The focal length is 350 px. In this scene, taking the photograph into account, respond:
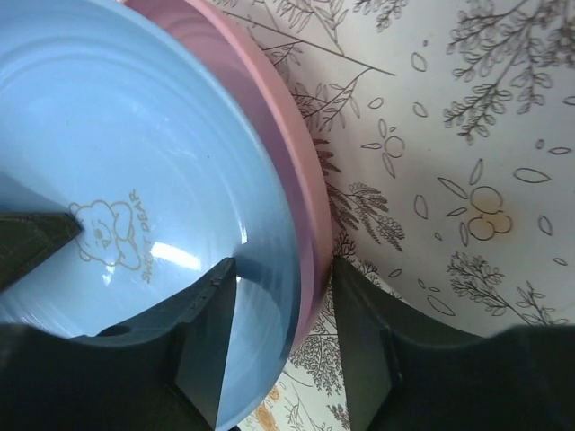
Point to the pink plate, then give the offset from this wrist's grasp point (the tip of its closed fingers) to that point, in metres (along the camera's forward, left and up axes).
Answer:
(287, 171), offset (-0.031, -0.001, 0.035)

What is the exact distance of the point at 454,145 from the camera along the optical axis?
11.4 centimetres

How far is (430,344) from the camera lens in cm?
6.2

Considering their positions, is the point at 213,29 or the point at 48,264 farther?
the point at 48,264

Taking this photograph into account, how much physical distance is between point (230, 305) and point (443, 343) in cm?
8.8

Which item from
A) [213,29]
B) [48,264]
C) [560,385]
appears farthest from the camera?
[48,264]

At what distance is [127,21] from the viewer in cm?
11.0

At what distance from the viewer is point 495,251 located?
113 millimetres

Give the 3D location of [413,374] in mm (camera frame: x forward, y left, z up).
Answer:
(56, -20, -25)

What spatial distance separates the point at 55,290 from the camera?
18.3 centimetres

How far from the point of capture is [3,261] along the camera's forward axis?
152 mm

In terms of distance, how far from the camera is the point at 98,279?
0.173 m

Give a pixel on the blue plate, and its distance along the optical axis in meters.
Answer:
[108,180], 0.154 meters

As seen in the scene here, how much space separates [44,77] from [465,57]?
0.517 ft

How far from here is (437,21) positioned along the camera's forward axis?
0.353 ft

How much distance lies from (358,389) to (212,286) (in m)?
0.052

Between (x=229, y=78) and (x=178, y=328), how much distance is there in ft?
0.299

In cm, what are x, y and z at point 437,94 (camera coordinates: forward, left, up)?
(11.3, -4.9, 4.0)

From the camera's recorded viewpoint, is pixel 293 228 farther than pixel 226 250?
No
